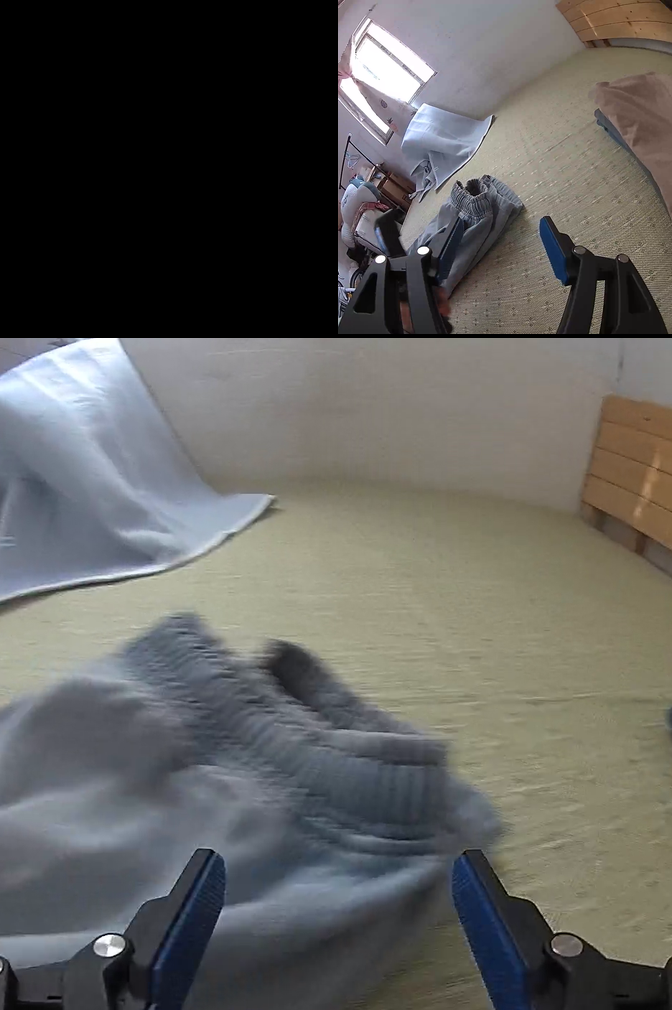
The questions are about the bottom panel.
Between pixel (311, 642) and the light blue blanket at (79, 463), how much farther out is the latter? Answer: ~13.7 centimeters.
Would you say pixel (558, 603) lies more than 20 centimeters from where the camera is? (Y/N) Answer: Y.
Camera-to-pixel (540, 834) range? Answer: ~26.3 centimeters.
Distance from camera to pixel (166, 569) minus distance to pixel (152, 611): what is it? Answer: ~9.4 centimeters.
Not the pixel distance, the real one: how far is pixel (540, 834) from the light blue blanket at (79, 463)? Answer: ~77.3 centimeters.
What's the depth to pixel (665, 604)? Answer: ~63.5 centimeters.
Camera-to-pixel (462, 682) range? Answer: ~39.4 centimeters.
